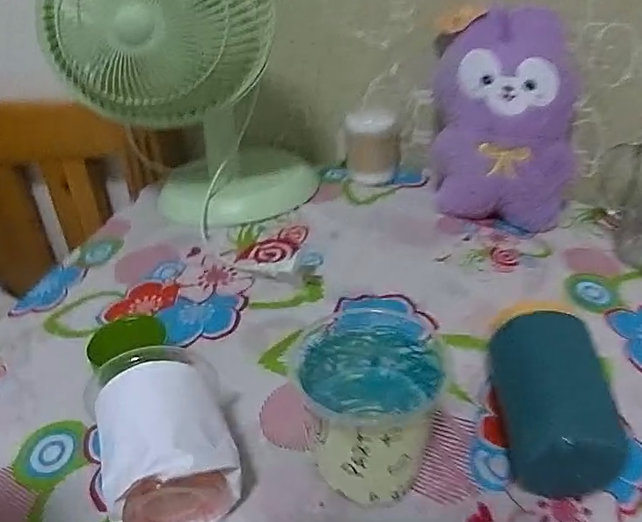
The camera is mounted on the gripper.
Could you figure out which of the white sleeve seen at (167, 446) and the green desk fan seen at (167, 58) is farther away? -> The green desk fan.
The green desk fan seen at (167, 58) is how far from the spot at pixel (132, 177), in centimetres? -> 31.1 cm.
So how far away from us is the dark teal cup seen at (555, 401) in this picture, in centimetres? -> 24.9 cm.
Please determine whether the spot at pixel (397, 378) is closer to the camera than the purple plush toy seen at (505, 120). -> Yes.
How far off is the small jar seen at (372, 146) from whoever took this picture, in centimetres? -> 58.1 cm.
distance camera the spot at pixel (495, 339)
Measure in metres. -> 0.310 m.
